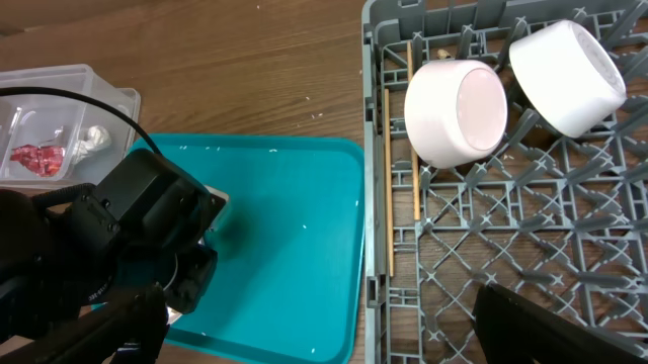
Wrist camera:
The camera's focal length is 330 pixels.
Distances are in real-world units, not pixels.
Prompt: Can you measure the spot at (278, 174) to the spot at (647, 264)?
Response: Around 42cm.

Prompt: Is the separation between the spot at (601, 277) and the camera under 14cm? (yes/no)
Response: No.

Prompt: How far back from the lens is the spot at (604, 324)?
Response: Around 32cm.

